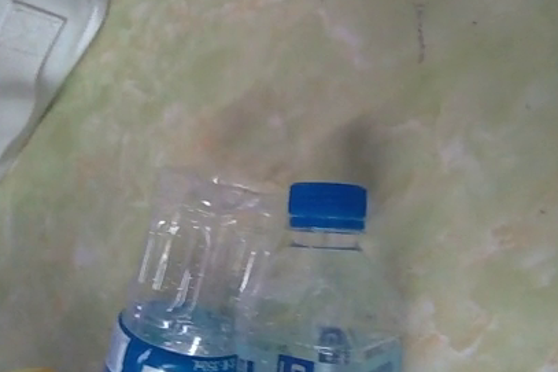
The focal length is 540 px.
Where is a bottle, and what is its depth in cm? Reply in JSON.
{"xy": [318, 327], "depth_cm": 19.1}
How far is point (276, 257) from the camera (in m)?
0.219
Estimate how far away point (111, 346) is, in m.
0.235
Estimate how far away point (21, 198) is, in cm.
40.4
